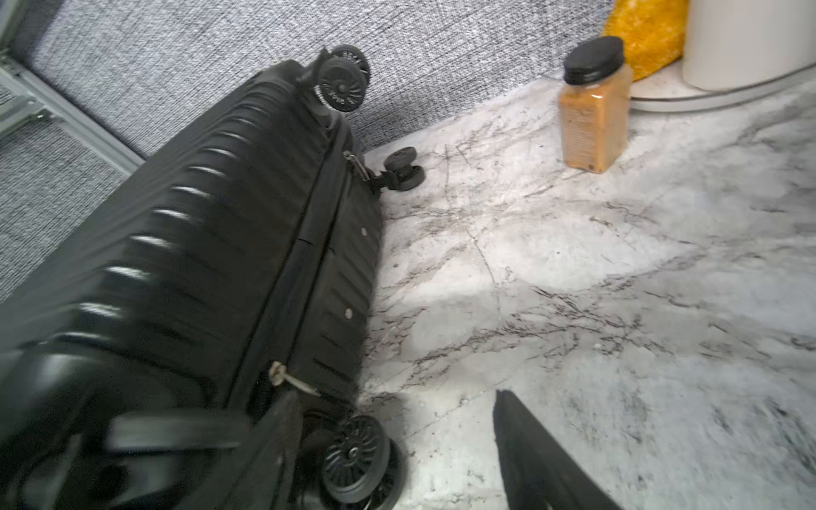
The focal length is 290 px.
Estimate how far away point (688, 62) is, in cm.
27.2
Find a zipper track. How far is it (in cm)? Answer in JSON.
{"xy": [305, 247], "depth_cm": 24.3}
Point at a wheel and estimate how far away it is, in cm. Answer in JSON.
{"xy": [353, 454], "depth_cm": 21.2}
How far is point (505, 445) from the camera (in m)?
0.087
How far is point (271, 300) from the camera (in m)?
0.206
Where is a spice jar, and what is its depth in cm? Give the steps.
Location: (593, 115)
Opposite edges: (558, 100), (630, 106)
Span in the image = √((630 − 558)² + (106 − 100)²) = 72 px
Actual span ≈ 6.3 cm
Depth = focal length × actual span ÷ span in the image = 290 × 6.3 ÷ 72 = 25.4 cm
